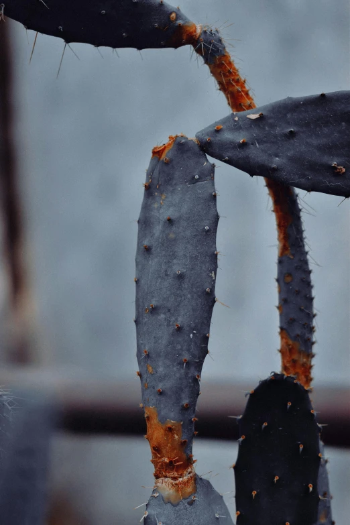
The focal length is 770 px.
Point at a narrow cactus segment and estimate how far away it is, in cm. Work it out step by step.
Pixel: (176, 312)
Opposite edges: (170, 521), (178, 135)
Size in pixels = sqrt((178 - 170)^2 + (521 - 135)^2) = 386 px
Real size: about 28.0 cm
Distance from the camera = focal length * real size / size in pixels = 770 * 28.0 / 386 = 55.9 cm
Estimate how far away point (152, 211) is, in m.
0.571
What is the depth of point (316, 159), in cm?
56.3
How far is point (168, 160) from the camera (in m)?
0.569
